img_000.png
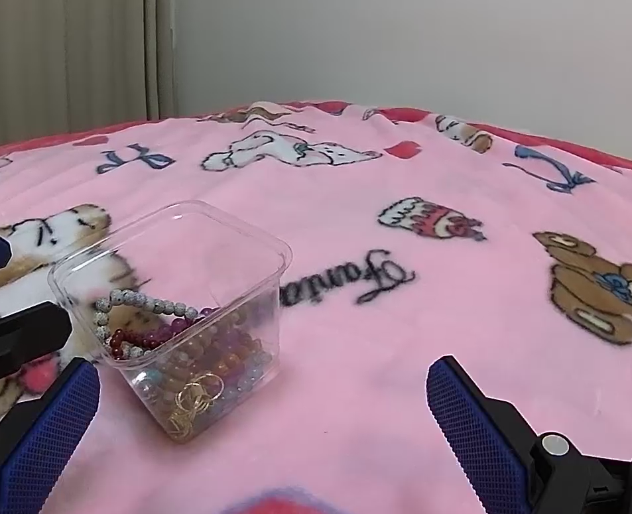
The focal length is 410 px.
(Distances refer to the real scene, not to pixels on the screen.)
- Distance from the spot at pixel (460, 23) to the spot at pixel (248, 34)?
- about 97.6 cm
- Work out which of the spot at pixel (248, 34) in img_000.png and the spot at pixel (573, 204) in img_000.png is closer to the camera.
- the spot at pixel (573, 204) in img_000.png
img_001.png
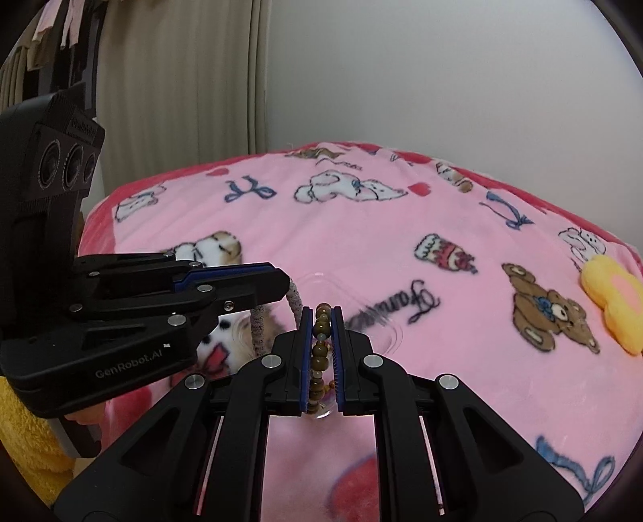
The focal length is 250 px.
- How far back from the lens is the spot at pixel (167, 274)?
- about 11.8 cm
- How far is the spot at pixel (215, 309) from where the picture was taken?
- about 9.9 cm
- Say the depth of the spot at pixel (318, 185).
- about 61.1 cm
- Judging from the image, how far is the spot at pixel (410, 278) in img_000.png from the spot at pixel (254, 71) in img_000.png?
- about 165.5 cm
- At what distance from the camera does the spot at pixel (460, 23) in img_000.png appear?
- about 107.8 cm
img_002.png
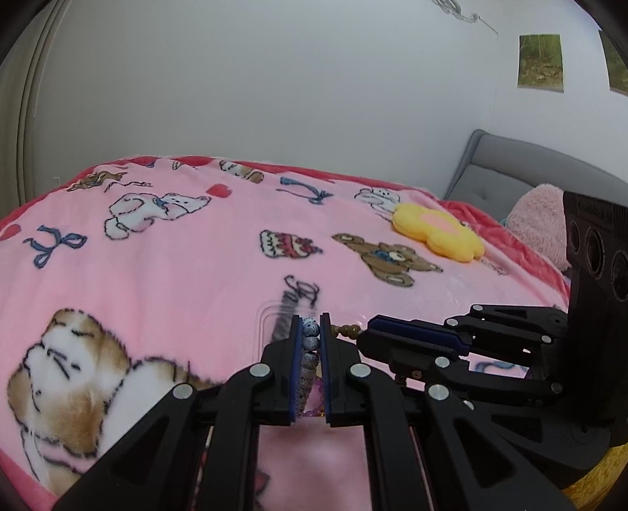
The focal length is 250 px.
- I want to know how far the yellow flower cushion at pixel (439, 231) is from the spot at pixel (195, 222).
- about 59.8 cm
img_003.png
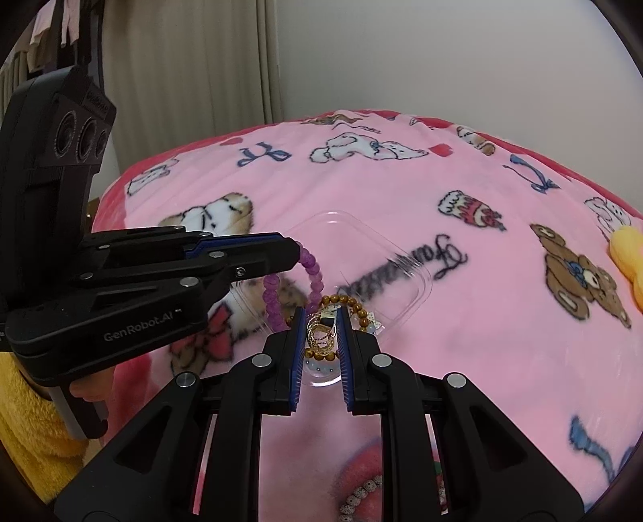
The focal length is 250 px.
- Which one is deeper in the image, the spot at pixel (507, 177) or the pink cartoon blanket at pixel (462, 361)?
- the spot at pixel (507, 177)
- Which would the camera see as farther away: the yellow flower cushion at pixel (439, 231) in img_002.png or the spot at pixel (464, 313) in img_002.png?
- the yellow flower cushion at pixel (439, 231) in img_002.png
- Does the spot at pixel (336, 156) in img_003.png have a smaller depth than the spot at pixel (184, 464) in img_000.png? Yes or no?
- no
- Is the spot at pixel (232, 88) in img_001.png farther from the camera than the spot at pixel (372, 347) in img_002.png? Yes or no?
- yes
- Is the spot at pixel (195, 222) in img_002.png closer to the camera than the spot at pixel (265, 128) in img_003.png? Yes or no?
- yes
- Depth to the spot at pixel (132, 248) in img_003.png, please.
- about 10.7 cm
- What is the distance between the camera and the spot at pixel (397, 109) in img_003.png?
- about 119.3 cm
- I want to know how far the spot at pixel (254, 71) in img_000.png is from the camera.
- about 168.5 cm
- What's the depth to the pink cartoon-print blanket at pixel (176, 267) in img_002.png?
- about 30.6 cm
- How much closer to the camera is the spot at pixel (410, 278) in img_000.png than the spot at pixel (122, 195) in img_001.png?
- 23.6 cm
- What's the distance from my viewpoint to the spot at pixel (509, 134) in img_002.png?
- about 113.1 cm
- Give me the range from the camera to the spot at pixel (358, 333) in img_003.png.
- about 9.7 cm
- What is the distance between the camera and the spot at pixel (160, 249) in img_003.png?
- about 11.8 cm
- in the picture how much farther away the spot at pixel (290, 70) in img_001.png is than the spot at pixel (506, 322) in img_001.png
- about 128.5 cm
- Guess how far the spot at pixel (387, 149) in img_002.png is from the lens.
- about 127.3 cm
